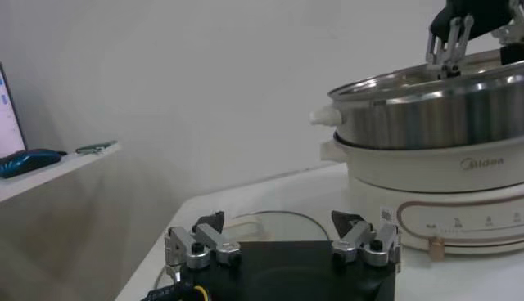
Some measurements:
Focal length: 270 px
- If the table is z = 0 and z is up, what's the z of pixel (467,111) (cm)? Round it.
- Approx. 19cm
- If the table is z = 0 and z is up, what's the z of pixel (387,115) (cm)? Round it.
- Approx. 19cm
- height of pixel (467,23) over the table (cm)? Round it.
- Approx. 27cm
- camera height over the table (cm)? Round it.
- Approx. 26cm
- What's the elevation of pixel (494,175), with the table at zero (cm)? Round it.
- Approx. 11cm
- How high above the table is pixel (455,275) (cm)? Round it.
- Approx. 0cm
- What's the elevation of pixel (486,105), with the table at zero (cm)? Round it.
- Approx. 19cm
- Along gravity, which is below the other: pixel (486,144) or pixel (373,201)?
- Pixel (373,201)
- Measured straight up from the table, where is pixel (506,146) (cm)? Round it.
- Approx. 14cm
